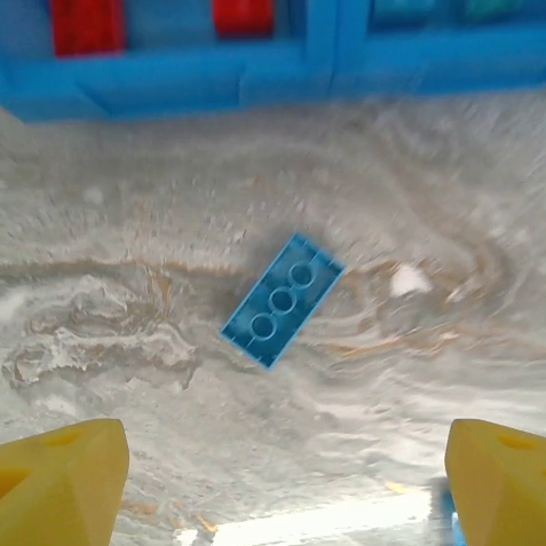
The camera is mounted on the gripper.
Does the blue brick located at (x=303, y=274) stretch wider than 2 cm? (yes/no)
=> Yes.
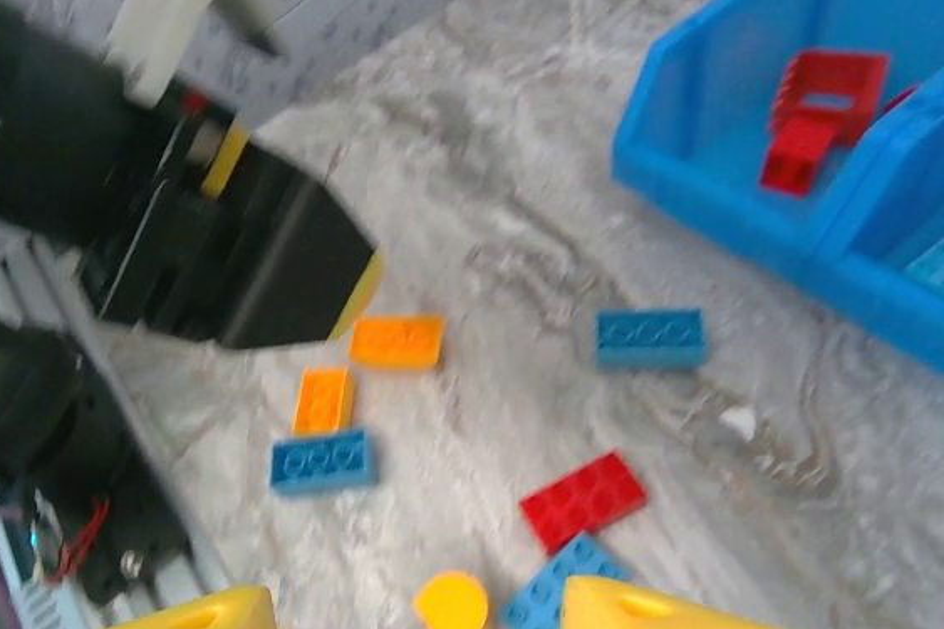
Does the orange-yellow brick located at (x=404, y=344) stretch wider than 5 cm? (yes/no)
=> No.
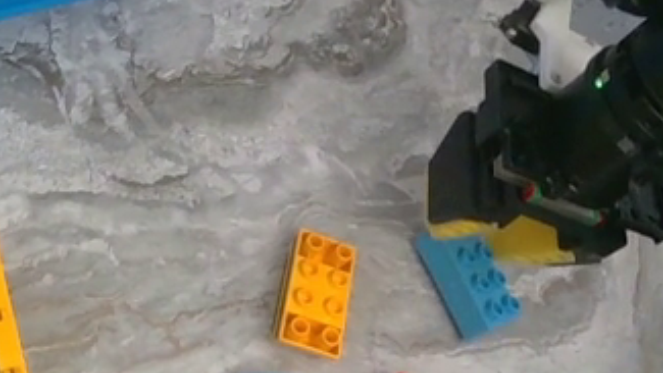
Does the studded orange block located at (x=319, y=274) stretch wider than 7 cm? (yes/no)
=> No.
